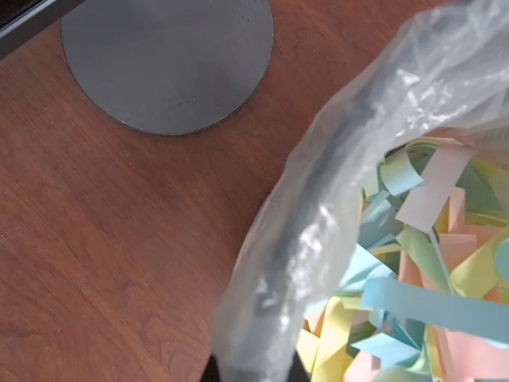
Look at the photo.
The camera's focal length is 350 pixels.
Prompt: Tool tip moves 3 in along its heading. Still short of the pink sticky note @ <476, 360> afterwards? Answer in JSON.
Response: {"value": false}

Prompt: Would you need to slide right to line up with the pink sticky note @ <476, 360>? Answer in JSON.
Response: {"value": true}

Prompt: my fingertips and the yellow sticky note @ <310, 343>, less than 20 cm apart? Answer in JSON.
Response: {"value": true}

